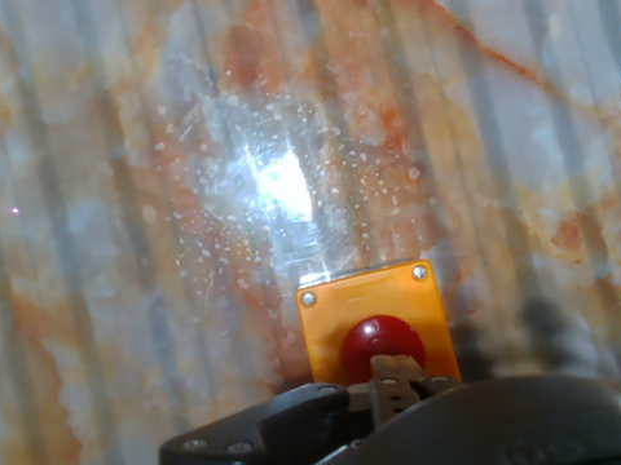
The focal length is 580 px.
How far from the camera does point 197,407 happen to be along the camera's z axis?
0.36m

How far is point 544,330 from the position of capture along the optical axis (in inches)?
14.28

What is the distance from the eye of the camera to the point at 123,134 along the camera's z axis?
363 mm

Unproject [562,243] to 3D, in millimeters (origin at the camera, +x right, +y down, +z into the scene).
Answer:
(154, 7, 364)

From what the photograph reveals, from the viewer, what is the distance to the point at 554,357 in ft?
1.19

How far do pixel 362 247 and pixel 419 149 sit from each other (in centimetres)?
7.0

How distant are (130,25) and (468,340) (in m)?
0.29

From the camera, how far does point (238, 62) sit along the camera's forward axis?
365mm

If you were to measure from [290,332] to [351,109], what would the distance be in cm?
14.4

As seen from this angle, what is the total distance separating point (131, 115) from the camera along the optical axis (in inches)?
14.31

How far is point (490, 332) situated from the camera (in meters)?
0.36

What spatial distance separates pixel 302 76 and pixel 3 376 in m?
0.26

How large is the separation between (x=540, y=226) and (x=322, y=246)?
0.13m

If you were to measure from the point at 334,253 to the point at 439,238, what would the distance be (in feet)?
0.21

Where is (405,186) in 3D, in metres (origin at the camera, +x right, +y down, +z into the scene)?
(0.059, -0.028, 0.364)

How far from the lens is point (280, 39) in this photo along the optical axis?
36.6cm

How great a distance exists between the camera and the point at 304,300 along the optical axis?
299 mm

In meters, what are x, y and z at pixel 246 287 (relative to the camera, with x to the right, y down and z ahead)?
(-0.040, 0.034, 0.361)
